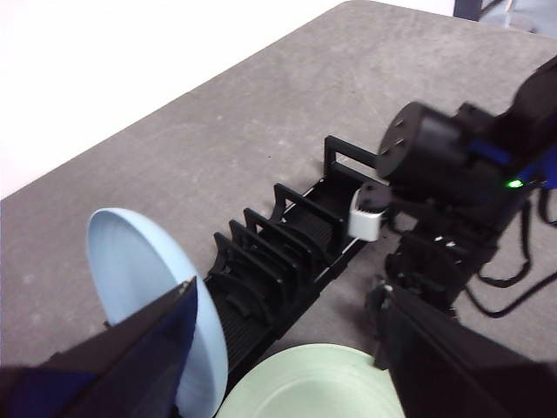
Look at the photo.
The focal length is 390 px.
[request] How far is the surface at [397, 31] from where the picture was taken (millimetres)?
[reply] about 885 millimetres
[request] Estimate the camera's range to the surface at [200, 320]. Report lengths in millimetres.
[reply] about 281 millimetres
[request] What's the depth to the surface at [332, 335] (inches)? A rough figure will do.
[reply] about 17 inches
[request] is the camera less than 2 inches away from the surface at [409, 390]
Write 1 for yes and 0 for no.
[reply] 0
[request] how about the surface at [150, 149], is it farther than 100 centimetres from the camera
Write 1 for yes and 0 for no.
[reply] 0
